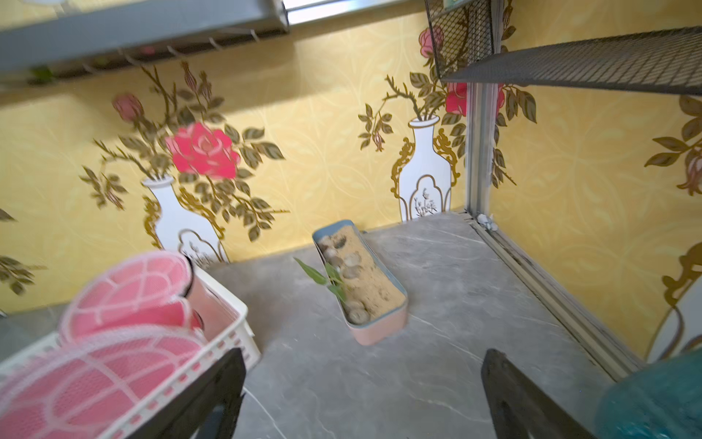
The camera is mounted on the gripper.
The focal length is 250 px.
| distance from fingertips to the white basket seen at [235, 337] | 268 millimeters |
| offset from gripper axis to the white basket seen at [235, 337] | 152 millimeters to the left, then 165 millimeters down |
